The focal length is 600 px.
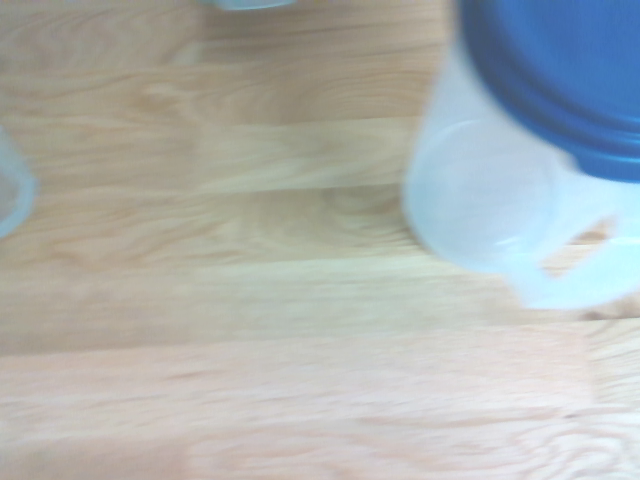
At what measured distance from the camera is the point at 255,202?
1.341 ft

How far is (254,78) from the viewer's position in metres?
0.435

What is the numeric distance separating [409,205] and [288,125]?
0.335 ft

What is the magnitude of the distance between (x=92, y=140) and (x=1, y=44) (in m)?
0.105

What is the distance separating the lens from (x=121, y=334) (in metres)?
0.383

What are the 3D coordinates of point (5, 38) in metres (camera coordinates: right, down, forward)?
(-0.228, -0.142, 0.442)

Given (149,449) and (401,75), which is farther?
(401,75)

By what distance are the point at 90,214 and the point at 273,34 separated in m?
0.182

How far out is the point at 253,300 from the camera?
0.390 metres

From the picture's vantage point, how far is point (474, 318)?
1.275 feet

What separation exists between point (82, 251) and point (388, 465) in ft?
0.773

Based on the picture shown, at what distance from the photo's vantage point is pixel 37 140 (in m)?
0.420

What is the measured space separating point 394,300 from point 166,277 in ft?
0.487

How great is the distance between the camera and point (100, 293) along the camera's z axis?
391mm

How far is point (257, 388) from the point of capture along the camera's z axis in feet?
1.229

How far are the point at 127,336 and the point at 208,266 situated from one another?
66 millimetres

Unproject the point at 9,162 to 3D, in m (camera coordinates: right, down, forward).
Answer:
(-0.211, -0.049, 0.414)

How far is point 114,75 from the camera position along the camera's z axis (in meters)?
0.434

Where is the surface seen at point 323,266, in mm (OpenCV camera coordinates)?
(1, 21, 397)
